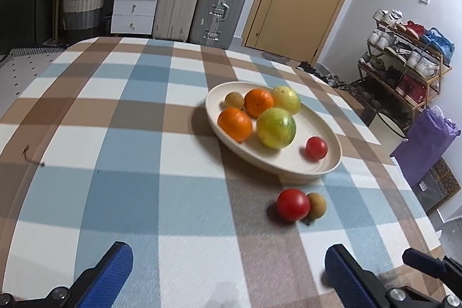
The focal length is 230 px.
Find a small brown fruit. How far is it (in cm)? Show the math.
Pixel: (317, 205)
Edges: (315, 192), (318, 218)
Apparent span = sqrt((318 - 315)^2 + (218 - 192)^2) = 26 px
Actual span ≈ 2.6 cm
Distance from the camera = focal length * actual span / apparent span = 230 * 2.6 / 26 = 23.0 cm
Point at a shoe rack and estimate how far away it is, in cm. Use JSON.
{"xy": [408, 58], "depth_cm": 103.9}
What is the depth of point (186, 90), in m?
0.337
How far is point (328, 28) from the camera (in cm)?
204.1
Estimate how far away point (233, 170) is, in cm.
24.7
